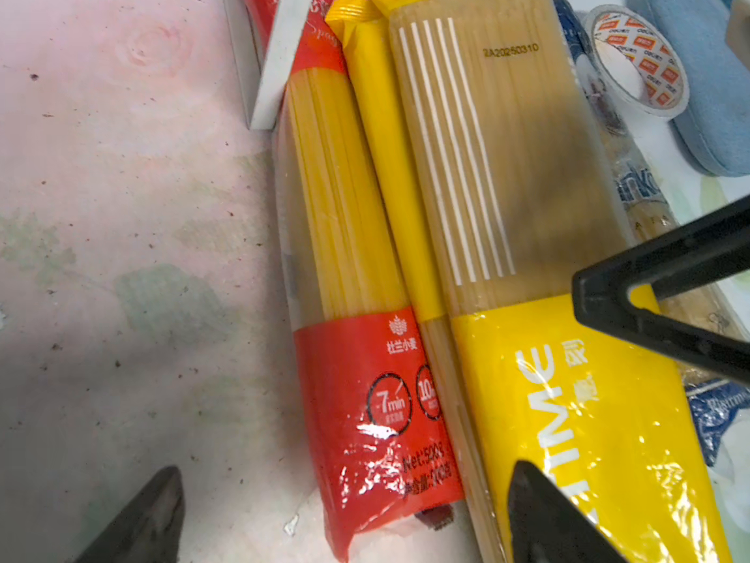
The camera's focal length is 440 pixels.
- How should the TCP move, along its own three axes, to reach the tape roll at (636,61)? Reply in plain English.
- 22.7 cm to the right, 3.6 cm up and 29.5 cm forward in the gripper frame.
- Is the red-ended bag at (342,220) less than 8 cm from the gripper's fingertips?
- no
